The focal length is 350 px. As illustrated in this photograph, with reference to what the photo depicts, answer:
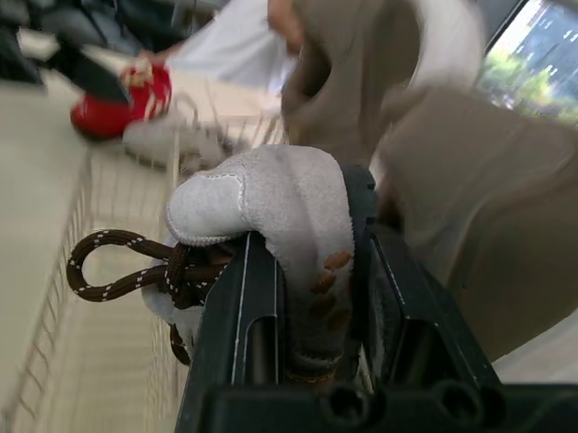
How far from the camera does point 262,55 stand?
0.881m

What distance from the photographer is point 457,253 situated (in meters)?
0.080

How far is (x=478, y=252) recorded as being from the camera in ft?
0.251

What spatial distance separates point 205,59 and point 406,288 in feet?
3.050

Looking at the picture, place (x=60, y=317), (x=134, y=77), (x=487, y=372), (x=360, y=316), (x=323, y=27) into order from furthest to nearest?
(x=134, y=77), (x=60, y=317), (x=323, y=27), (x=360, y=316), (x=487, y=372)

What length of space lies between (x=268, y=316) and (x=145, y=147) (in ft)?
1.364

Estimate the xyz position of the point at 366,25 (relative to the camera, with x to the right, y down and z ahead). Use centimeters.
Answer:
(4.2, -10.7, 19.5)

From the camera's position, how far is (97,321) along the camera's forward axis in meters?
0.285

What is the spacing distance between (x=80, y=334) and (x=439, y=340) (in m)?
0.295

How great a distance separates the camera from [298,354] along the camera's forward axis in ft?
0.276

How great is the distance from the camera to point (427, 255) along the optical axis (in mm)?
85

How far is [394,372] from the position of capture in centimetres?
6.6

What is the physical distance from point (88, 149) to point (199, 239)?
0.414 m

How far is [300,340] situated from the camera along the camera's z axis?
0.083 metres

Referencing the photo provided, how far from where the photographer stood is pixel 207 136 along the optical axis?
0.434 metres

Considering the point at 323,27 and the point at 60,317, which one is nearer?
the point at 323,27

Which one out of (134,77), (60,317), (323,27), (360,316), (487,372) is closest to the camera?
(487,372)

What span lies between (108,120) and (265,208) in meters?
0.434

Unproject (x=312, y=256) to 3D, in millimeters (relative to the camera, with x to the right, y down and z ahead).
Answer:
(5, 8, 75)

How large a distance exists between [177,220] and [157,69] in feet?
1.600

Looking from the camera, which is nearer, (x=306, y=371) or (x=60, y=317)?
(x=306, y=371)

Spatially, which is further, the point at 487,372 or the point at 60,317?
the point at 60,317

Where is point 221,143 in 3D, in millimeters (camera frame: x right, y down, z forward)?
(-87, -92, 441)
